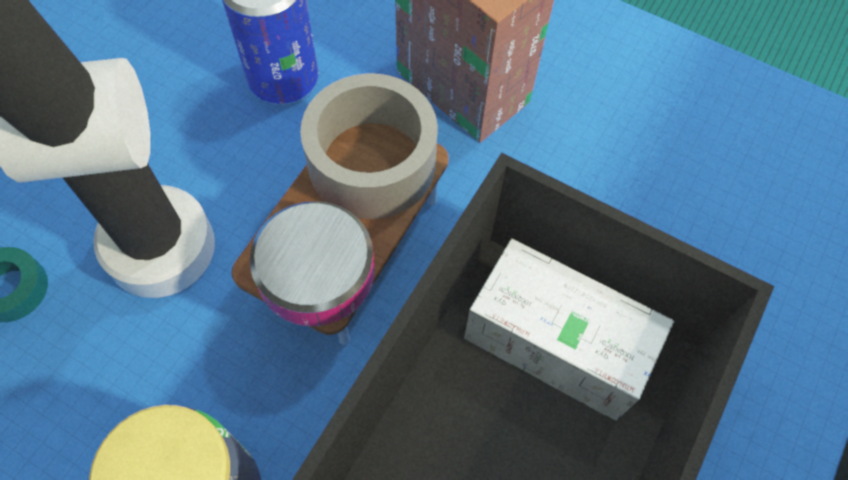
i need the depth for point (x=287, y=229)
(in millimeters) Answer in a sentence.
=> The depth is 525 millimetres.
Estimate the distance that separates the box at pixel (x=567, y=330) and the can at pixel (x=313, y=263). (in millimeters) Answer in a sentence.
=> That's roughly 182 millimetres.
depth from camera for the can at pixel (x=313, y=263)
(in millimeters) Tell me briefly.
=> Around 514 millimetres.
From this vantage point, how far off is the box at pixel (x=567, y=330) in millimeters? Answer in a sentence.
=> The depth is 527 millimetres.
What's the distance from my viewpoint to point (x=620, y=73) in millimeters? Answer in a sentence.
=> Its depth is about 712 millimetres.
